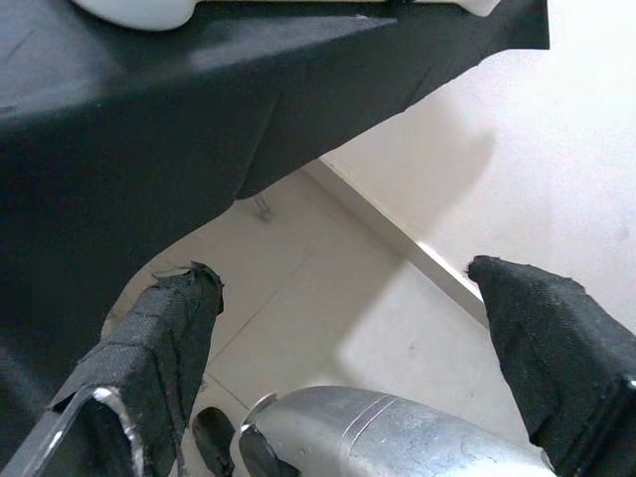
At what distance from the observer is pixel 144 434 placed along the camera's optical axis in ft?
0.218

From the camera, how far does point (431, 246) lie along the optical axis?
40.66 inches

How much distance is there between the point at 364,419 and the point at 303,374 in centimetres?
60.3

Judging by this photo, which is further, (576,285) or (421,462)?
(421,462)

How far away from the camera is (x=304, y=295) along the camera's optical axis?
928 millimetres

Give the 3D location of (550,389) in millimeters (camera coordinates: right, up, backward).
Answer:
(42, -28, -72)

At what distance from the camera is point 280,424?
338 mm

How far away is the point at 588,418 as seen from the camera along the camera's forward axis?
0.064 meters

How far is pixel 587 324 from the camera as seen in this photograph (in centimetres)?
6.9

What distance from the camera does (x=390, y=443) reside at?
246mm

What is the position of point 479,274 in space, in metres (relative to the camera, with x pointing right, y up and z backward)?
(0.042, -0.010, -0.104)

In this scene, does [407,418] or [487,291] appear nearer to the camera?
[487,291]

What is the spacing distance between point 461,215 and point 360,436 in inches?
30.56

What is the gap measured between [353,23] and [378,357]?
2.662ft

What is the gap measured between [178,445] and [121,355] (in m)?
0.027

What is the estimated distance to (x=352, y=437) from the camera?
267 millimetres

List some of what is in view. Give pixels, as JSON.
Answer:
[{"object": "counter", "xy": [149, 128]}]

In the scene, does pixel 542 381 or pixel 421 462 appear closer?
pixel 542 381
